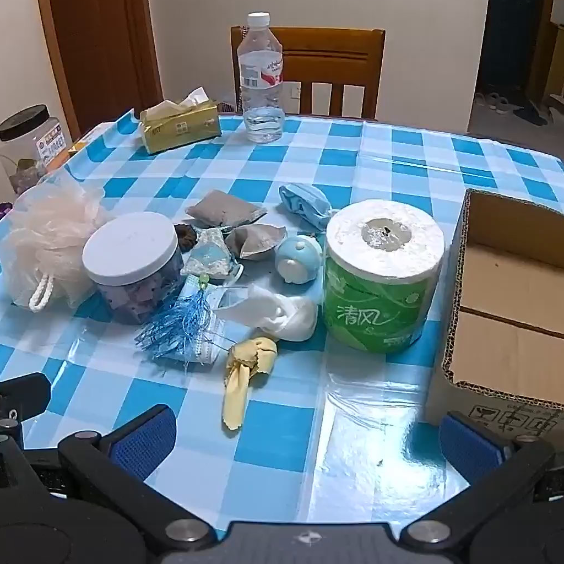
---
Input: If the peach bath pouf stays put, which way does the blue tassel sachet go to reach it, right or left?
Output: Left
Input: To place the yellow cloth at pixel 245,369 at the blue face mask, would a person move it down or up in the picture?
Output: Up
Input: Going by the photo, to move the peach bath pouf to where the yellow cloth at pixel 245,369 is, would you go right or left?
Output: Right
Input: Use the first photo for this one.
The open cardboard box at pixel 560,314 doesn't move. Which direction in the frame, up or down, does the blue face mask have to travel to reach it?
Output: Down
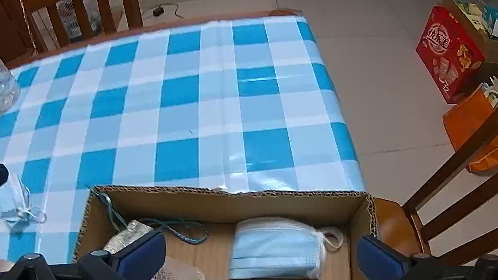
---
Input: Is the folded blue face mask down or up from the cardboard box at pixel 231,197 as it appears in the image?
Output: Down
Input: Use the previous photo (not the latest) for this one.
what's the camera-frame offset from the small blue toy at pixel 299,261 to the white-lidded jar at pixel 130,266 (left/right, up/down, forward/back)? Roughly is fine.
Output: Left: 0.15 m; down: 0.01 m; back: 0.05 m
